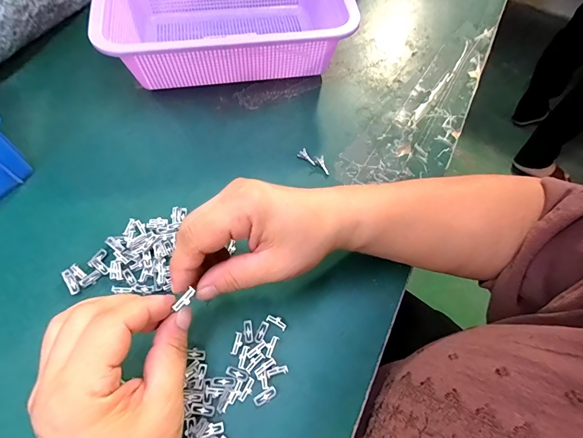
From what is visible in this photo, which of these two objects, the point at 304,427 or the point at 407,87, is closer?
the point at 304,427

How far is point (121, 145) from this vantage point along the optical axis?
13.61 inches

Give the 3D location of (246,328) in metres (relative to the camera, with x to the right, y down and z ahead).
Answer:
(-0.035, 0.085, 0.261)

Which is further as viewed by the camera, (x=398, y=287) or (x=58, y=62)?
(x=58, y=62)

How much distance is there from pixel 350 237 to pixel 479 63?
348 mm

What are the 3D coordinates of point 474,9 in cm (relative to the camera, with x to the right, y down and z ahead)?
(25.7, -29.4, 47.2)

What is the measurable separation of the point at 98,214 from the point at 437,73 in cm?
40.8

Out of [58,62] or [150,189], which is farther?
[58,62]

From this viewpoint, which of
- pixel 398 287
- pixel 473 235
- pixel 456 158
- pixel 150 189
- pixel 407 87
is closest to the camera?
pixel 473 235

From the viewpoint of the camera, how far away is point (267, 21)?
0.447 m

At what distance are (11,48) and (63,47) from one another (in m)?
0.056

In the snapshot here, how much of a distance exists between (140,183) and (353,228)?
21.6cm

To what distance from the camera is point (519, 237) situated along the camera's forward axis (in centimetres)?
25.8

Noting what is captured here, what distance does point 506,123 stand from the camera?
52.60 inches

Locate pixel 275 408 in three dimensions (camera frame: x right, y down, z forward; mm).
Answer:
(-11, 134, 237)

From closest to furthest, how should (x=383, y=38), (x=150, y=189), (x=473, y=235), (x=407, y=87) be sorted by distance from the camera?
(x=473, y=235)
(x=150, y=189)
(x=407, y=87)
(x=383, y=38)

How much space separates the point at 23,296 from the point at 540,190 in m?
0.424

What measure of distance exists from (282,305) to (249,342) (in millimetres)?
38

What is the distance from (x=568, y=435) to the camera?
0.523ft

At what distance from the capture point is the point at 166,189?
323mm

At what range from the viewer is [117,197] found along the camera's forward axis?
0.318m

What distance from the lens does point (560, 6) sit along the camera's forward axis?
60.29 inches

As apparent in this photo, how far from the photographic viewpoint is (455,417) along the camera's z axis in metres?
0.193
